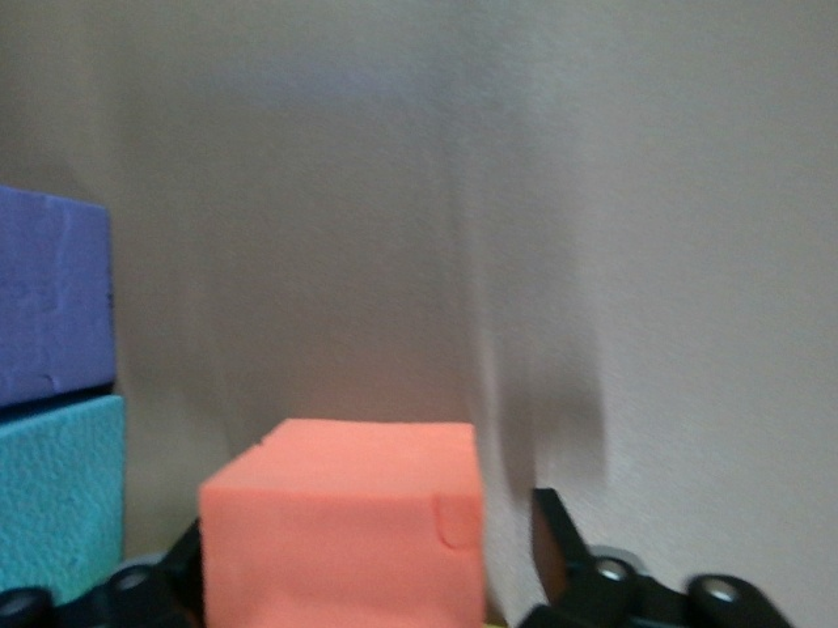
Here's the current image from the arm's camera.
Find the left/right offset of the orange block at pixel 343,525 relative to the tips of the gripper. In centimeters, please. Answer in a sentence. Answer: The lateral offset of the orange block at pixel 343,525 from the gripper fingertips is 0.6 cm to the left.
